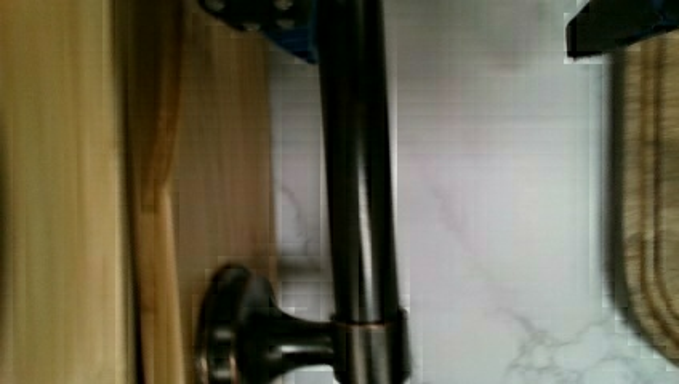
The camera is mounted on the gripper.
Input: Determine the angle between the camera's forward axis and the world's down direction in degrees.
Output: 10 deg
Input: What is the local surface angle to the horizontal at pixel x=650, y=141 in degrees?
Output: 9 deg
